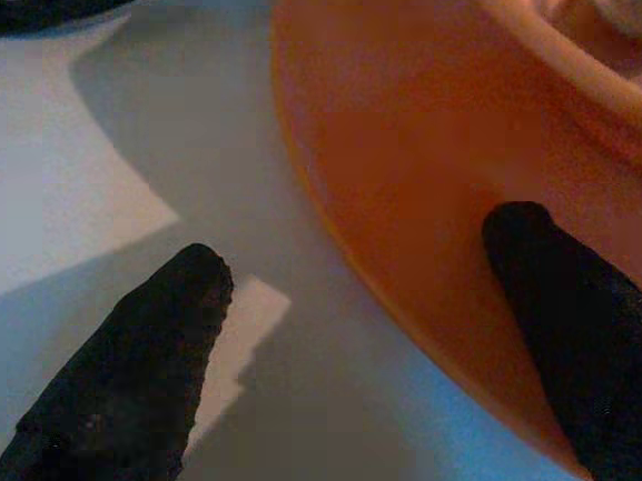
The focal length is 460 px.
<question>Does the spot at [308, 128] fall at a range of less than 20 centimeters from the camera? True or false?</question>
<answer>true</answer>
<question>Does the flat orange plastic plate at [416, 192] fall at a range of less than 30 centimeters from the camera? True or false?</question>
<answer>true</answer>
<question>Does the spot at [39, 263] fall at a range of less than 5 centimeters from the camera? True or false?</question>
<answer>false</answer>
<question>Does the spot at [33, 330] fall at a range of less than 7.7 centimeters from the camera? True or false?</question>
<answer>false</answer>
<question>Does the spot at [188, 159] fall at a range of less than 20 centimeters from the camera? True or false?</question>
<answer>true</answer>
<question>Does the spot at [590, 332] fall at a range of less than 10 centimeters from the camera? True or false?</question>
<answer>true</answer>
<question>the depth at the spot at [146, 376]? Measure in centimetres.</question>
<answer>roughly 6.6 centimeters</answer>
<question>Is it more than 5 centimeters from the camera to the spot at [257, 261]? True or false?</question>
<answer>true</answer>
